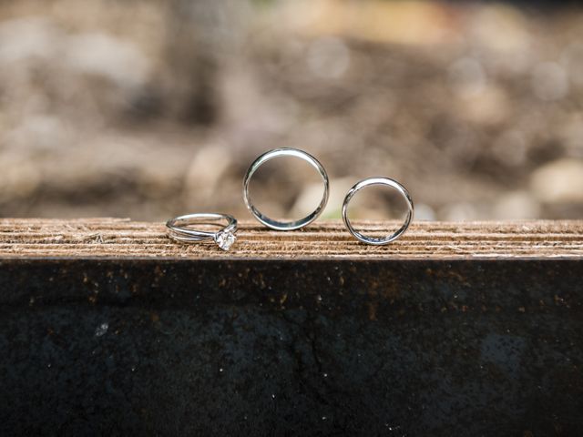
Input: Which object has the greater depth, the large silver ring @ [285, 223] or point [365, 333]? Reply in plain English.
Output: I think the large silver ring @ [285, 223].
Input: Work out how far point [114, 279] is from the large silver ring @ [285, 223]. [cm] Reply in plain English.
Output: They're about 5.2cm apart.
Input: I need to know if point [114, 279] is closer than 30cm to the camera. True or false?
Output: true
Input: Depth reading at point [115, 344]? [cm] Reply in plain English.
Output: Estimated at 16.6cm.
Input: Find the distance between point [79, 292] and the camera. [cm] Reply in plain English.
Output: Point [79, 292] sits about 17.2cm away.
